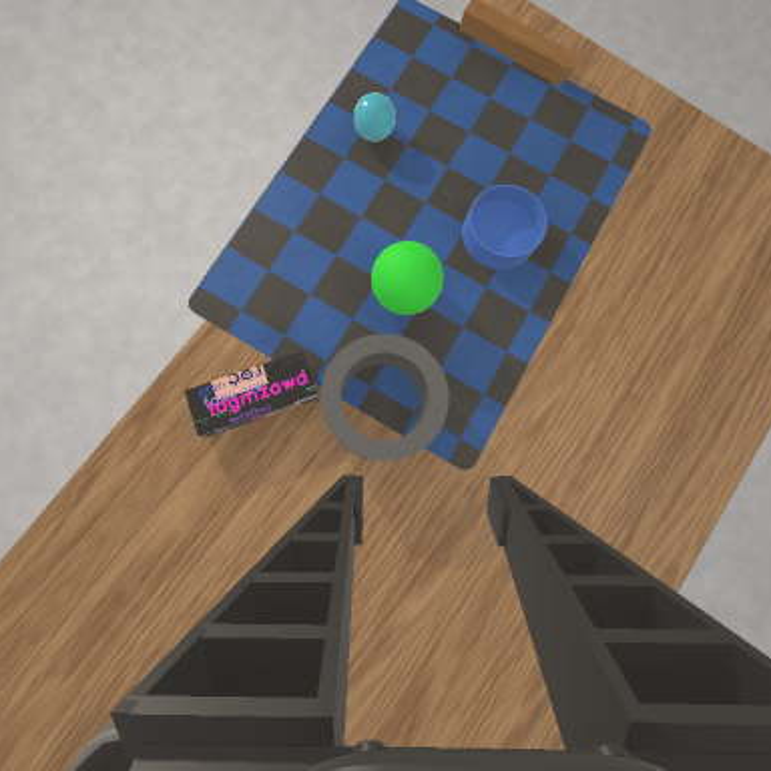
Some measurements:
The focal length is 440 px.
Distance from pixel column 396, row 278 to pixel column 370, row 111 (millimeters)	184
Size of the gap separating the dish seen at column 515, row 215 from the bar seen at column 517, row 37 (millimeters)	157
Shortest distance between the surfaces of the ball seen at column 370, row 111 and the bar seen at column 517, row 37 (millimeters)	145
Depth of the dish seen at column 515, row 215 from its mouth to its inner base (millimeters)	23
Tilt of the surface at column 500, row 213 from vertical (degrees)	90
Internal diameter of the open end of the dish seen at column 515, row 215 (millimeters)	73
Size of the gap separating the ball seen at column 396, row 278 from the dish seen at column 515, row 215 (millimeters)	48
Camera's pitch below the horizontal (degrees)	79
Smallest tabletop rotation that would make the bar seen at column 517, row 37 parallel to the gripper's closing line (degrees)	32
